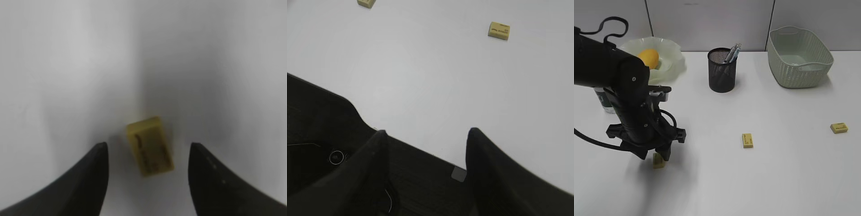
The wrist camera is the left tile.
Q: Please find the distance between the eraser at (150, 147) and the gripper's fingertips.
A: Something like 12 millimeters.
